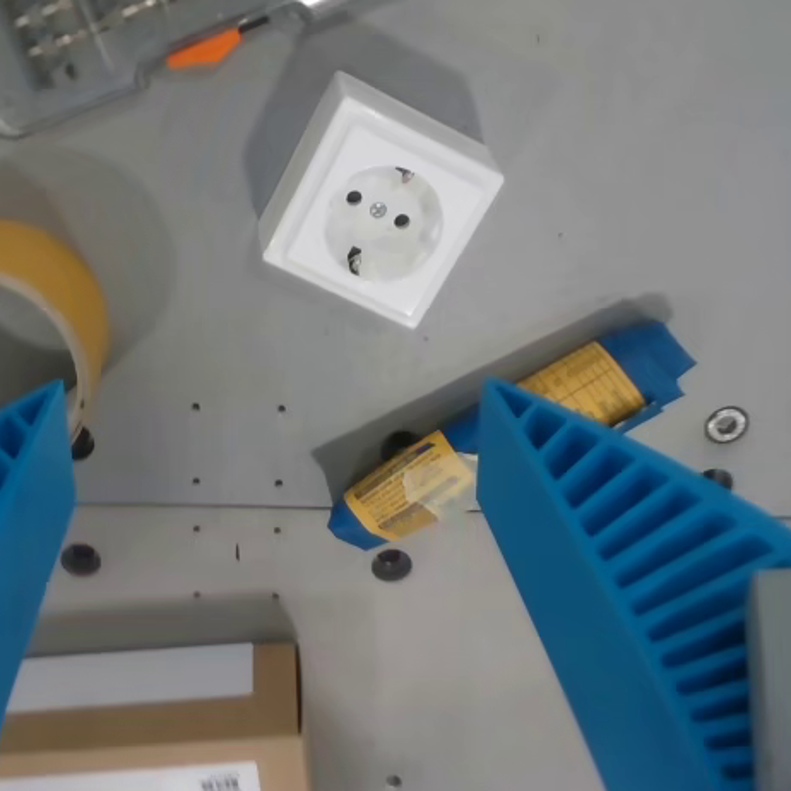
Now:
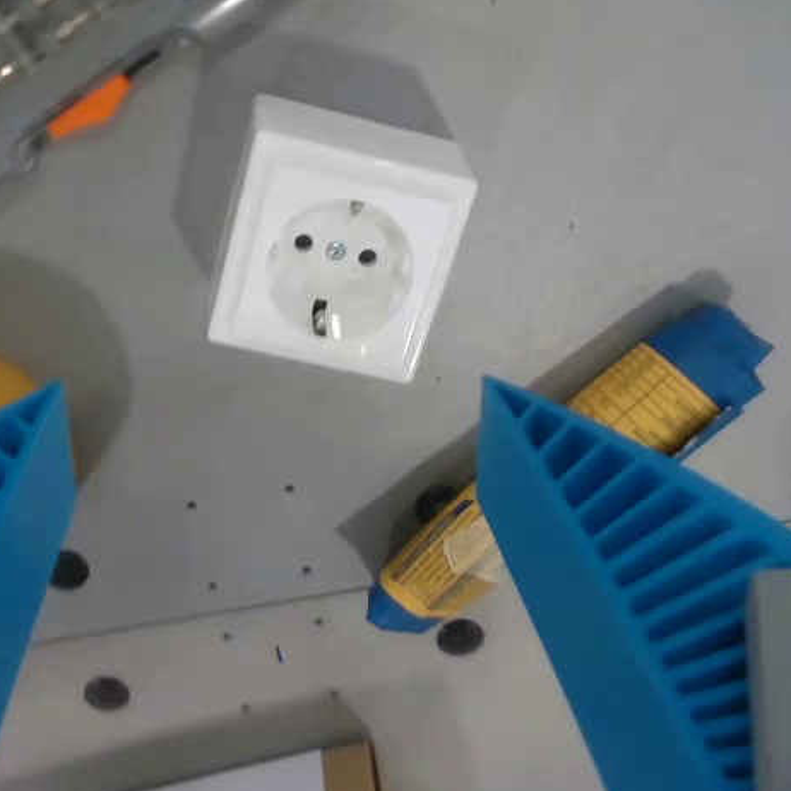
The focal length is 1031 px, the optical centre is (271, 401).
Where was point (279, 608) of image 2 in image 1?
[248, 512]
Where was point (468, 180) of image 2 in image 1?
[498, 174]
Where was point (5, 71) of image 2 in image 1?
[147, 3]
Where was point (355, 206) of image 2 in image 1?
[406, 175]
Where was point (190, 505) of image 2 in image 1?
[195, 407]
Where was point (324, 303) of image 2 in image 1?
[359, 251]
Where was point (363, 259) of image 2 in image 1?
[398, 221]
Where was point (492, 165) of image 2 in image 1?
[509, 170]
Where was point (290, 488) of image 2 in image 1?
[282, 408]
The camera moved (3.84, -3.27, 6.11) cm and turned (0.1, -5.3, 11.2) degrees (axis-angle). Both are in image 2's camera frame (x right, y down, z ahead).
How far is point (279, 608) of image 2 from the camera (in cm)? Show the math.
In image 1: (248, 512)
Lens distortion: small
Corrected for the turn = (248, 512) rotated by (-0.1, 5.3, -11.2) degrees = (365, 507)
Disparity in y = 507 - 608 = -101 px
Pixels from centre = 507 - 401 = 106 px
Depth = (focal length × move down - pixels from centre × move ahead) / disparity = (1031 × (-3.27) - 106 × 6.11) / (-101) = (-3371.37 - 647.66) / (-101) = -4019.03 / (-101) = 39.8 cm
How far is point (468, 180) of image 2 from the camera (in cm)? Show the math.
In image 1: (498, 174)
Lens distortion: small
Corrected for the turn = (498, 174) rotated by (-0.1, 5.3, -11.2) degrees = (550, 121)
Disparity in x = 550 - 468 = 82 px
Pixels from centre = 550 - 271 = 279 px
Depth = (focal length × move right - pixels from centre × move ahead) / disparity = (1031 × 3.84 - 279 × 6.11) / 82 = (3959.04 - 1704.69) / 82 = 2254.35 / 82 = 27.5 cm
